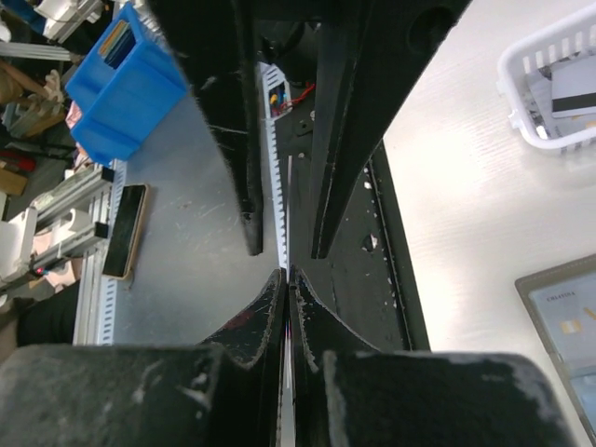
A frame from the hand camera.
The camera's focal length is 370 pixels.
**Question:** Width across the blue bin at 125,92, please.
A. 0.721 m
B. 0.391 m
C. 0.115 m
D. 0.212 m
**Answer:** D. 0.212 m

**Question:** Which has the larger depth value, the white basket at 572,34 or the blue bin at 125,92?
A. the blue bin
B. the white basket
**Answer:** A. the blue bin

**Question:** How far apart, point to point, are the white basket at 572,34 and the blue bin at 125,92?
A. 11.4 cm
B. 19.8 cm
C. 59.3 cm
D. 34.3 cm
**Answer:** C. 59.3 cm

